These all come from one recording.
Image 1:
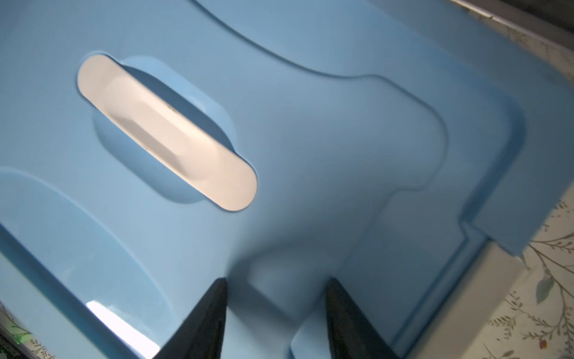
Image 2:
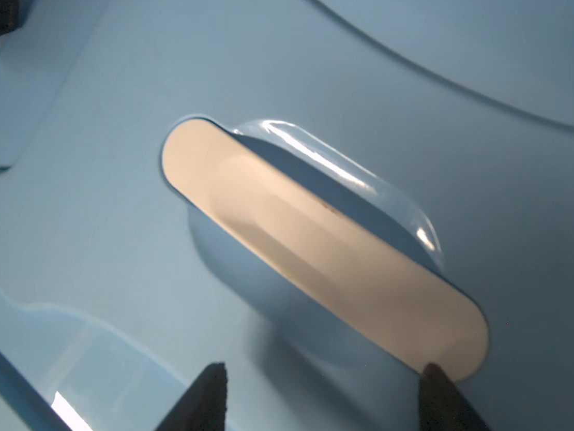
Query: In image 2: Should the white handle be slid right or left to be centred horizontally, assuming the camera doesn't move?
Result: Left
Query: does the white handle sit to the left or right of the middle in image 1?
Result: Left
